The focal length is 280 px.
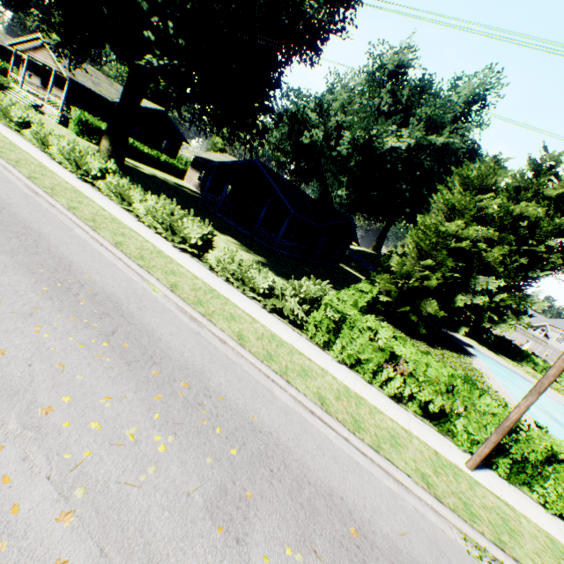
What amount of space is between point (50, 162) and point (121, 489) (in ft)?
54.9

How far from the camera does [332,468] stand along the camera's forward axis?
17.3 ft

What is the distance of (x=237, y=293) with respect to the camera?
1063cm

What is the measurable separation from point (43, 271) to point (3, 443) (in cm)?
431

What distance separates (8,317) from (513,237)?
44.2m

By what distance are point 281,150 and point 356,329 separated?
135ft

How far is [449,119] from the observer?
3089 centimetres

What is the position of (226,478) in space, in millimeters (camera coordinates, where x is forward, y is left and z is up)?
(4090, 799, -2857)

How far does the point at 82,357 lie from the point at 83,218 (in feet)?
23.0

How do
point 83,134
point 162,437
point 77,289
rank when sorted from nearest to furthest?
point 162,437, point 77,289, point 83,134

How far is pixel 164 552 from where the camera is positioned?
3.02 m

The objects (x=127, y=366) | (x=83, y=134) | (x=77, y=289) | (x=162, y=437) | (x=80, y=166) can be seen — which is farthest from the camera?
(x=83, y=134)

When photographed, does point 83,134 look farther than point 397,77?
No

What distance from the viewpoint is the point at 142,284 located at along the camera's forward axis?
7.96 metres

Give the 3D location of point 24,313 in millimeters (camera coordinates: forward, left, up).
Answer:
(4973, 4545, -552)

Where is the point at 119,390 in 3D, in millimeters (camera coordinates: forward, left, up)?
(4520, 2606, -1744)

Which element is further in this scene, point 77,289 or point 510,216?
point 510,216

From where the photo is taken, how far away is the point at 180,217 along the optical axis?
12.4 meters

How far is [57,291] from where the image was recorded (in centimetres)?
593

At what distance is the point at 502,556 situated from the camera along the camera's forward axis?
5.24 meters

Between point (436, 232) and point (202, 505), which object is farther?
point (436, 232)

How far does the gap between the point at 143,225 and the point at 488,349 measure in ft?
139

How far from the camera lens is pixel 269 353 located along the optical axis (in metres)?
7.71
